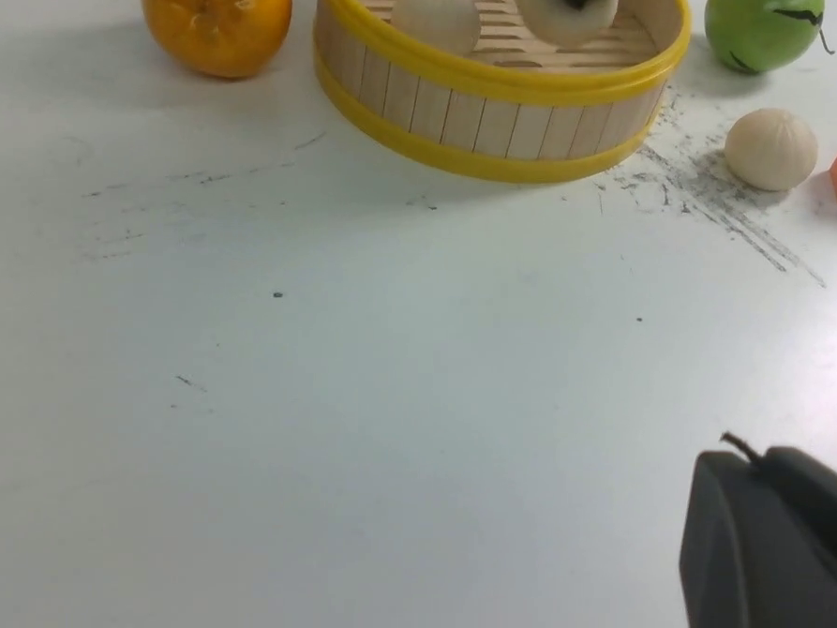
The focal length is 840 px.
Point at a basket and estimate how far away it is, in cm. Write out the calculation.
Location: (528, 111)
Edges: (315, 50), (666, 80)
Apparent size = √((666 − 315)² + (80 − 50)²) = 352 px
Physical size ≈ 20.0 cm
Depth = focal length × physical size ÷ apparent size = 840 × 20.0 ÷ 352 = 47.7 cm
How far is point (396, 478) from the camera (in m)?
0.339
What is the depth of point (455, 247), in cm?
43.3
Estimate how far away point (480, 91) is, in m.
0.436
